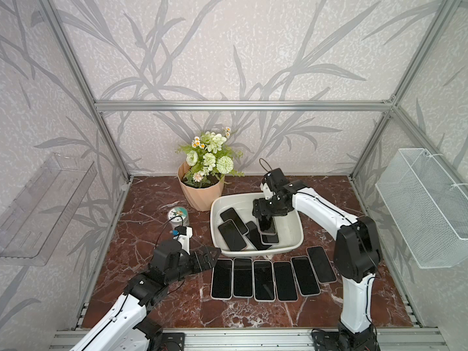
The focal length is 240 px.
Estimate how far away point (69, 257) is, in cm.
84.5
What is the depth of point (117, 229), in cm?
103.2
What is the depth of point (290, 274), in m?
0.891
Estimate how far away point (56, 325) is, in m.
0.779
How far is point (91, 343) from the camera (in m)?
0.454
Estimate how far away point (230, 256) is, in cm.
94.3
